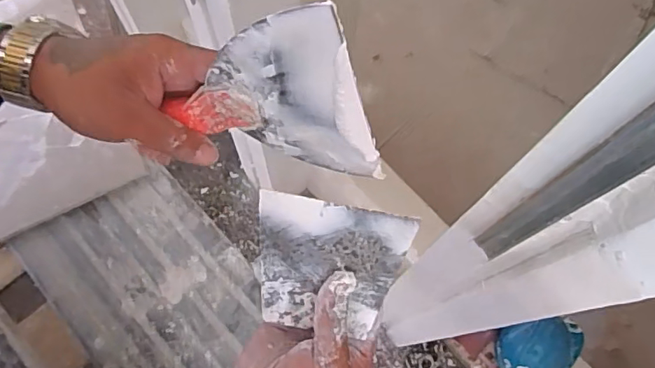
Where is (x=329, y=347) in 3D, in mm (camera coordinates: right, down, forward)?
(2, 105, 341)

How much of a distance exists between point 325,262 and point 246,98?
0.400 ft

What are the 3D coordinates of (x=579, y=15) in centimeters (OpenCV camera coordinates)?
(109.4, -73.2, 230.1)

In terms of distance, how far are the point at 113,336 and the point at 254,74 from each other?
1.435 ft

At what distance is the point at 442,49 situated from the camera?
245.1 cm

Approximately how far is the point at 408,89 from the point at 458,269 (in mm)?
1574

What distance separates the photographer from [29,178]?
27.16 inches

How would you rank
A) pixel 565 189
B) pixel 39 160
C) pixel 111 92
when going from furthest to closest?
pixel 39 160
pixel 565 189
pixel 111 92

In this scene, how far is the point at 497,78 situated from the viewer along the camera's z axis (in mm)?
2331

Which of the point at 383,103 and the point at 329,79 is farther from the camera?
the point at 383,103

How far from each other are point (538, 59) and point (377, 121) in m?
0.74

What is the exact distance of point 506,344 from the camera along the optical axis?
5.428ft

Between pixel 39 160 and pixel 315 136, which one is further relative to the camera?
pixel 39 160

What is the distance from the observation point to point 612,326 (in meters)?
2.40

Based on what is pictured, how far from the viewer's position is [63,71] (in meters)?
0.32

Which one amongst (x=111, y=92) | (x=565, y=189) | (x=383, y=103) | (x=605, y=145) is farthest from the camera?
(x=383, y=103)

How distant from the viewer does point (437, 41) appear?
2474 millimetres

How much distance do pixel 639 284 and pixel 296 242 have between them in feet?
1.27

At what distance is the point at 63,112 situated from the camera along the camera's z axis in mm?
329

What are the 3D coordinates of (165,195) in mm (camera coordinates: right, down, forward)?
(-207, 15, 677)

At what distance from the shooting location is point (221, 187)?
7.847ft

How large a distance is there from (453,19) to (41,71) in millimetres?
2400

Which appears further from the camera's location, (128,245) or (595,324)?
(595,324)
